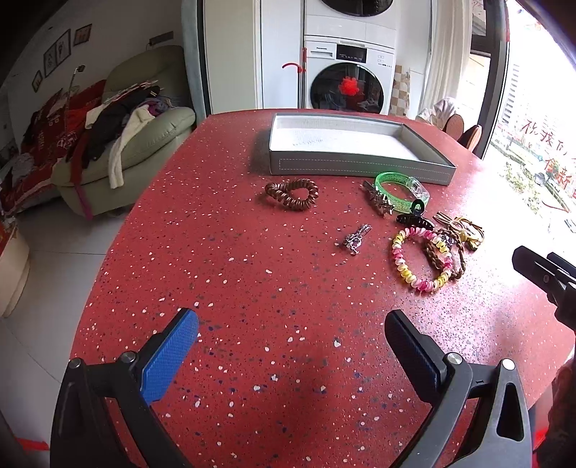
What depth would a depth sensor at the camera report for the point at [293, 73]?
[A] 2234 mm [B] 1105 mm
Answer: [B]
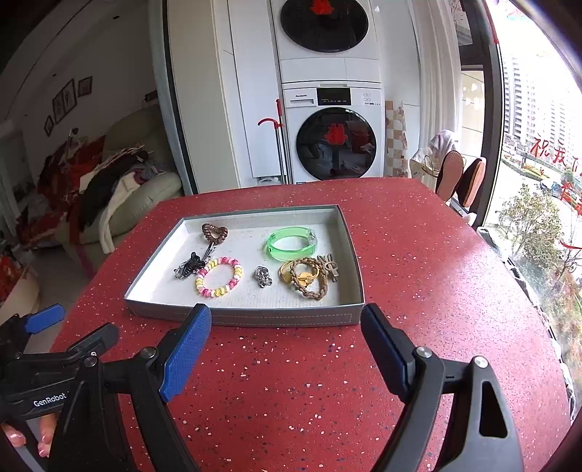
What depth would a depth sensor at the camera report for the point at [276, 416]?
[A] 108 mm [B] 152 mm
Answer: [B]
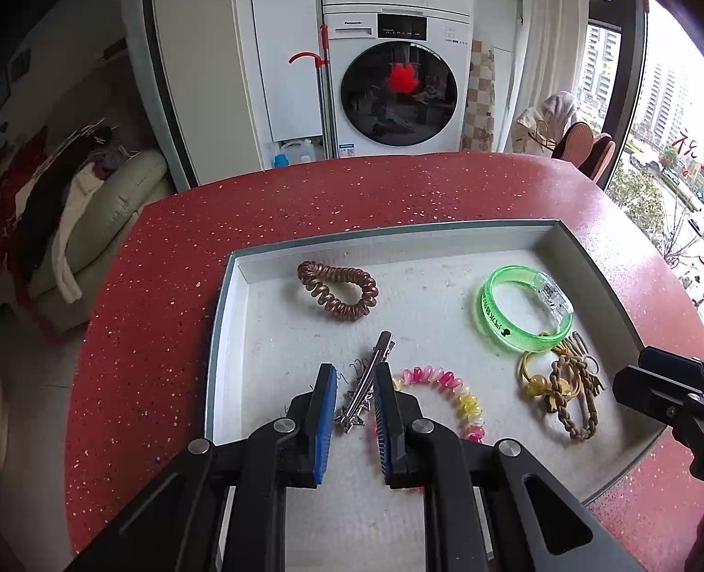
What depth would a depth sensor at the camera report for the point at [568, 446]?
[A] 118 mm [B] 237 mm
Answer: [A]
